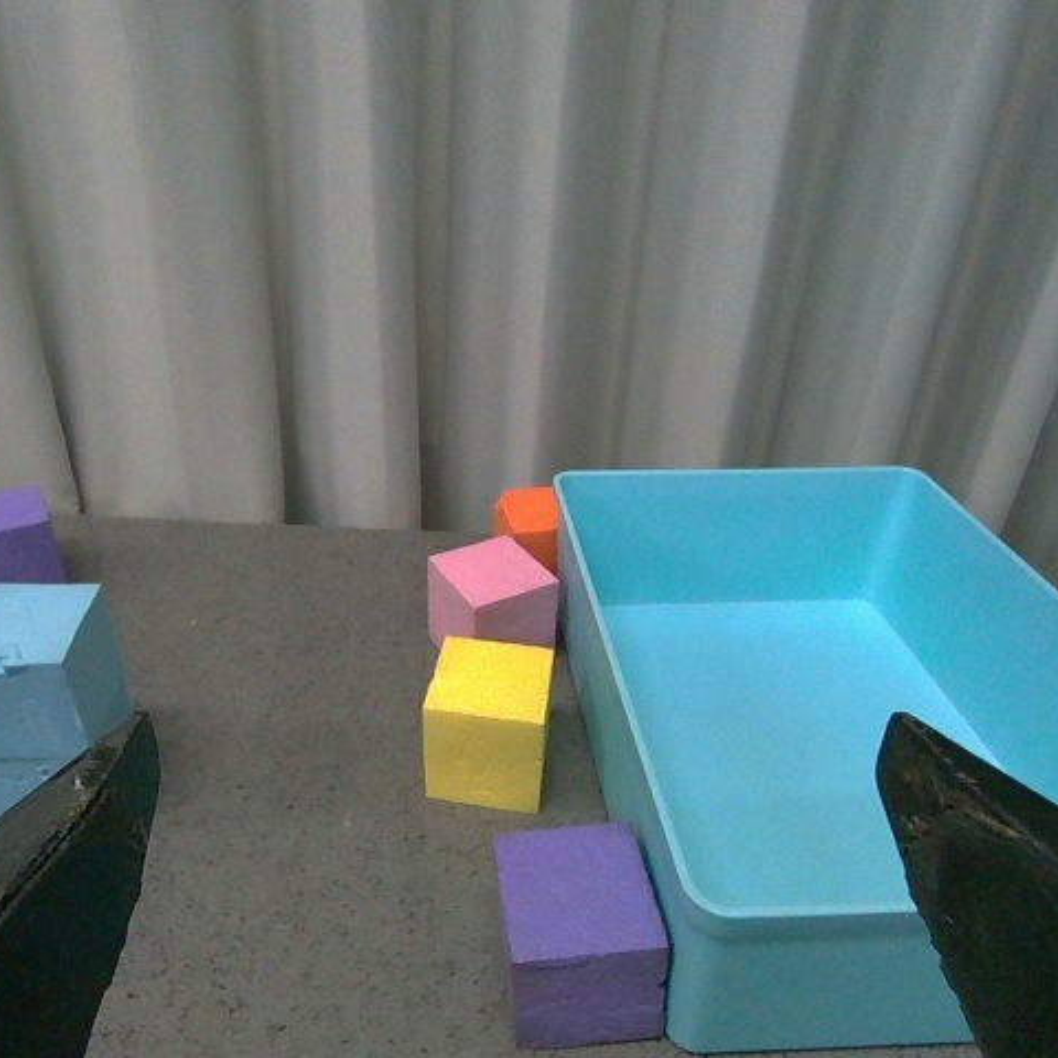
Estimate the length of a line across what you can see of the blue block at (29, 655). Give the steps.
Actual span ≈ 8.2 cm
Opposite edges: (29, 585), (29, 759)
Span in the image = 759 - 585 = 174 px
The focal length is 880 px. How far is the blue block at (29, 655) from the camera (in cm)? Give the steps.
Distance = focal length · actual span / span in the image = 880 · 8.2 / 174 = 41.5 cm
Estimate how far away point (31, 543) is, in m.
0.589
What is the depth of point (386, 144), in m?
0.552
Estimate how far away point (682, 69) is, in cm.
56.5
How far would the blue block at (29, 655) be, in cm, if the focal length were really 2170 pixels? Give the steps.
Distance = focal length · actual span / span in the image = 2170 · 8.2 / 174 = 102.3 cm
